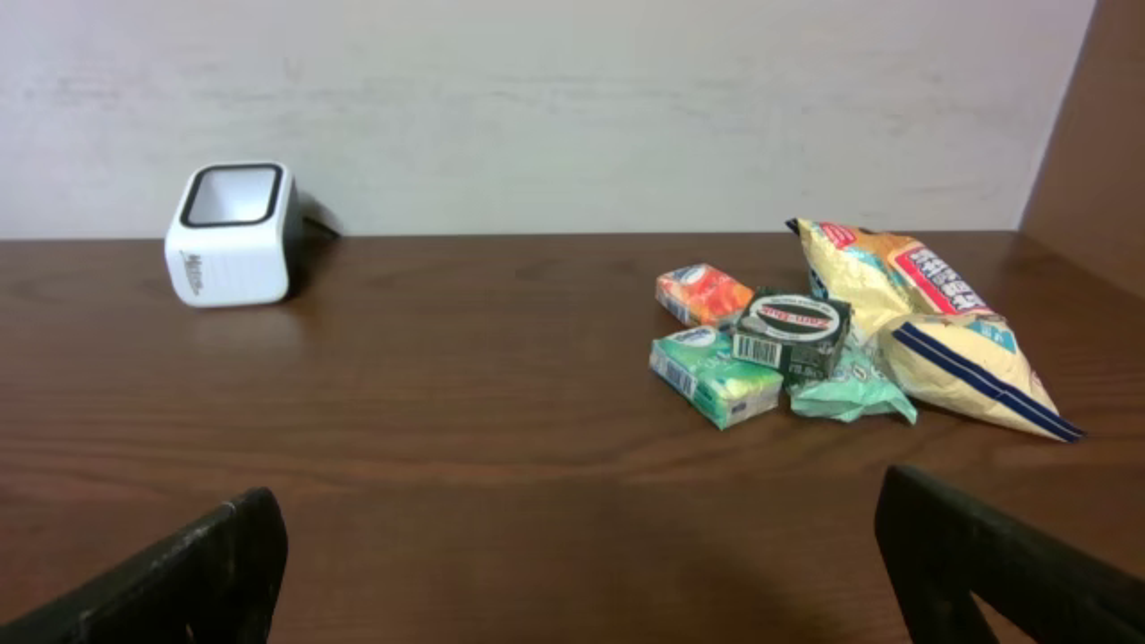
Which is more close to camera, the orange pack at pixel (705, 294) or the yellow chip bag at pixel (924, 322)?
The yellow chip bag.
How far away does the green pack at pixel (718, 380) sit from the point where this was shot?
0.360 metres.
Estimate the distance between the camera and the round tin at pixel (789, 330).
0.366 metres.
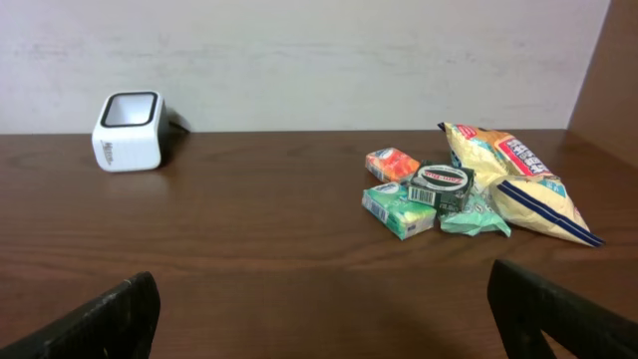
Which is more close to camera, the green pack at pixel (400, 208) or the orange pack at pixel (392, 164)?
The green pack.
How far away does the scanner at pixel (127, 130) sit from the point where this was shot?
0.438 metres.
Estimate the distance between the camera and the yellow chip bag at pixel (518, 179).
0.348 metres.
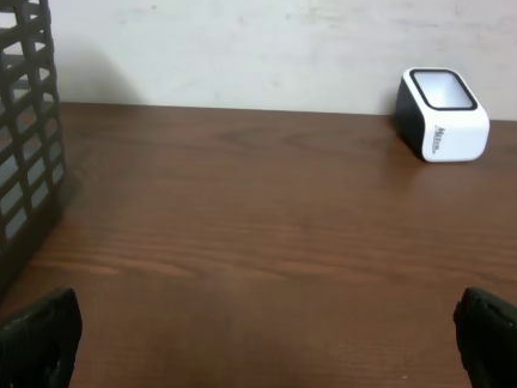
How far away does the scanner at pixel (443, 113) sit from the point where this was shot?
0.462 metres.
